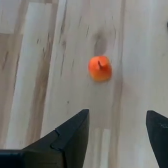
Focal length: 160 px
On the wrist camera, does the arm need to shift up or down to be pointed dead at the tiny orange-red fruit near (100,68)?
up
Sideways adjustment for the tiny orange-red fruit near (100,68)? Use millimetres.
left by 13 mm
